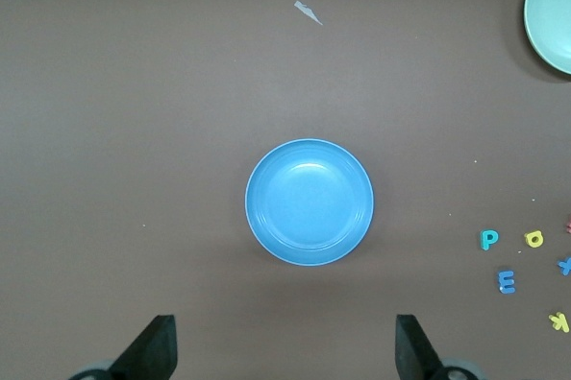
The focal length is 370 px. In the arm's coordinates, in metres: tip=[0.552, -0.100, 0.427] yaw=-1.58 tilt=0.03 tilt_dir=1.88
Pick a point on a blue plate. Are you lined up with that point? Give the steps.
Blue plate: pixel (309, 192)
Going straight down, the gripper lands at: (311, 196)
Gap right in the image ≈ -0.004 m
Gap up in the image ≈ 0.005 m
Image right, in the arm's axes = (cos(yaw), sin(yaw)) = (cos(-1.58), sin(-1.58)) = (-0.009, -1.000)
Image up, in the arm's axes = (-sin(yaw), cos(yaw)) = (1.000, -0.009)
Move = gap right × image right + gap up × image up = -0.004 × (-0.009, -1.000) + 0.005 × (1.000, -0.009) = (0.005, 0.004) m
Goal = tip + move = (0.552, -0.100) + (0.005, 0.004) = (0.557, -0.096) m
Length of the move = √(0.005² + 0.004²) = 0.006 m
Lined up (within 0.02 m)? 0.006 < 0.02, so yes
